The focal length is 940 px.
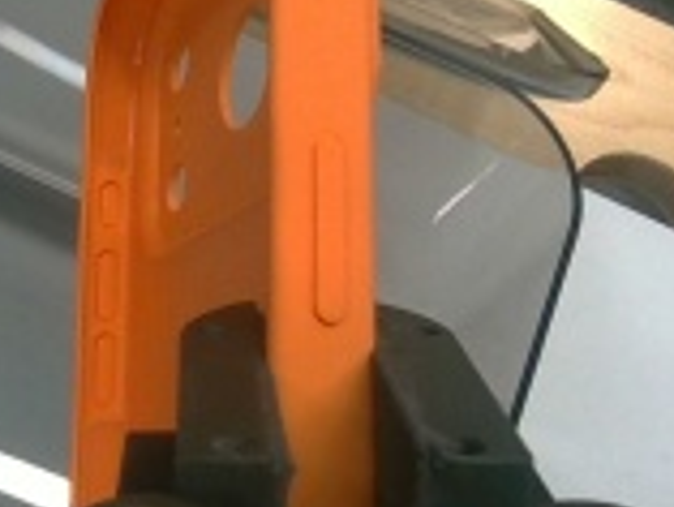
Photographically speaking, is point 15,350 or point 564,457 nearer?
point 15,350

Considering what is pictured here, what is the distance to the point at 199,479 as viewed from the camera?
0.073 m

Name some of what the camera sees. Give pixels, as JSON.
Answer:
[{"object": "orange phone case", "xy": [238, 148]}]

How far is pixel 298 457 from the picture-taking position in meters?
0.089

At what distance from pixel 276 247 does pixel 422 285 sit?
16.7 cm

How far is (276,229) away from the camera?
9.4cm

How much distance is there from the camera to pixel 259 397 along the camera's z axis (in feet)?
0.276

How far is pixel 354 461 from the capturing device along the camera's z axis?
90 millimetres

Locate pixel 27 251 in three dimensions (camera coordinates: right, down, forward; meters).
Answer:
(-0.079, -0.001, 0.231)

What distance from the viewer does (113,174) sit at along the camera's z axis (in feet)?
0.662

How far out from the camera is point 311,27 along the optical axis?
10.1 centimetres

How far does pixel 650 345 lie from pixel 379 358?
19.5cm

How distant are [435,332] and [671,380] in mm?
185

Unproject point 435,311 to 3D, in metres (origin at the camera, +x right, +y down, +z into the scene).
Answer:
(0.026, 0.016, 0.255)

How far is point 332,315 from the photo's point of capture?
0.094 meters

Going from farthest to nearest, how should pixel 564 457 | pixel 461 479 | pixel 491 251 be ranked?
1. pixel 491 251
2. pixel 564 457
3. pixel 461 479

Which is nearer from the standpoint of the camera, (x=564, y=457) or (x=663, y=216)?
(x=564, y=457)

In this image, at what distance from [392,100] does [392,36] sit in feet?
0.354
